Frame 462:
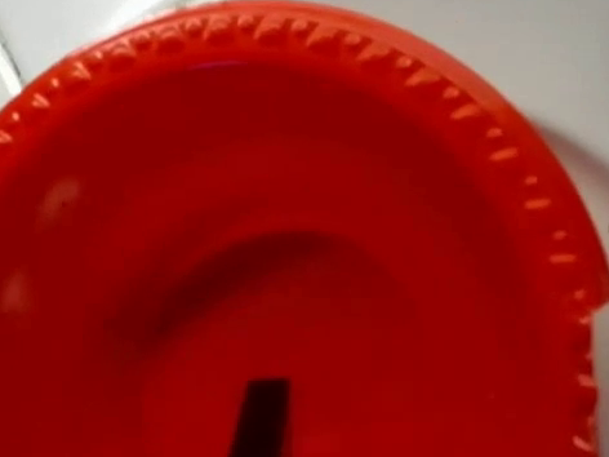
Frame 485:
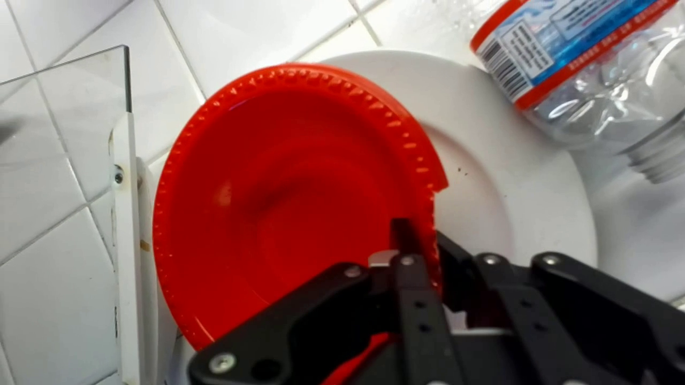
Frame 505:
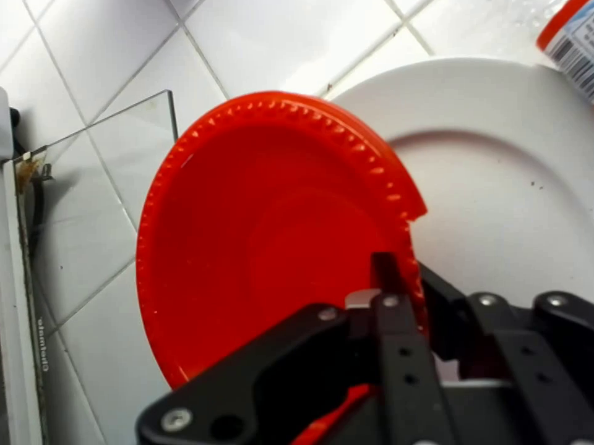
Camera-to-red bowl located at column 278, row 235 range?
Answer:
21.7cm, roughly.
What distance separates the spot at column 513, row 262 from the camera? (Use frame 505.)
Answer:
Roughly 20.8cm from the viewpoint.
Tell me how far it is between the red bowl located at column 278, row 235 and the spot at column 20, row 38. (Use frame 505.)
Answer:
About 33.7cm, straight-line.
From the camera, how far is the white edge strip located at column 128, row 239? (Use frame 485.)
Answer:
The white edge strip located at column 128, row 239 sits about 21.8cm away.
